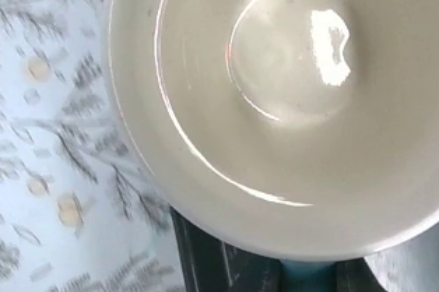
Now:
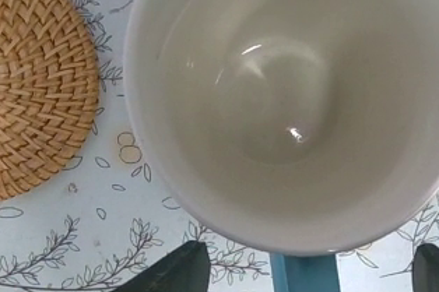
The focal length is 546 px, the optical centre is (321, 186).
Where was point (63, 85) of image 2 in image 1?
out of view
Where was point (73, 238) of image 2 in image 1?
out of view
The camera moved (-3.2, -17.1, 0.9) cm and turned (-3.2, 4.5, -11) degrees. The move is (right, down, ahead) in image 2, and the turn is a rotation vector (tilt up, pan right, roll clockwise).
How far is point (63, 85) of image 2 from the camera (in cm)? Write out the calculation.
Same point in image 1: out of view, so can't triangulate
Depth ≈ 21.2 cm
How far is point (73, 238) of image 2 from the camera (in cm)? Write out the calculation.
Same point in image 1: out of view, so can't triangulate
Depth ≈ 22.4 cm
